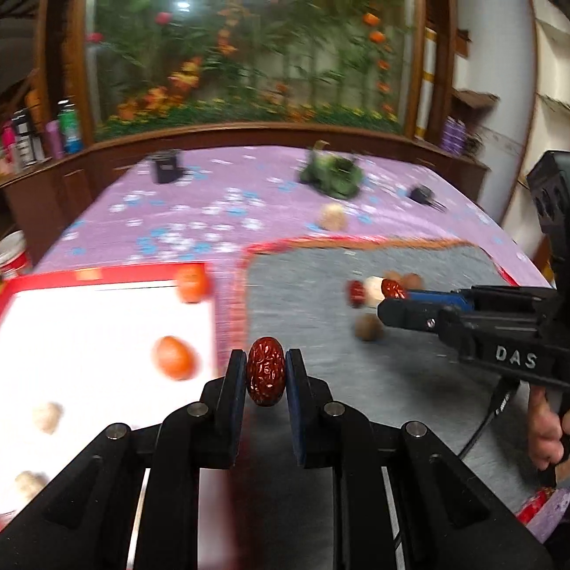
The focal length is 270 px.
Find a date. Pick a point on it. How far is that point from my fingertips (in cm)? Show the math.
Where the fingertips would meet: at (263, 358), depth ≈ 13.1 cm
Date: at (265, 370), depth ≈ 11.1 cm
Forward = object depth - fingertip depth = 11.1 - 13.1 = -2.0 cm
Right of the fingertips ≈ 0.1 cm
Down from the fingertips ≈ 0.0 cm
Total distance = sqrt(forward^2 + right^2 + down^2) = sqrt((-2.0)^2 + 0.1^2 + 0.0^2) = 2.0 cm
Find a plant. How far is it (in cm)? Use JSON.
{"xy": [333, 177], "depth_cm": 45.1}
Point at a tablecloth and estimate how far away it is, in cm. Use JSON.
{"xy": [199, 215], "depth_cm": 39.2}
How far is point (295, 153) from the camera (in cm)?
64.8
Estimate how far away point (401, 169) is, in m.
0.611
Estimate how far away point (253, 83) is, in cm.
107.9
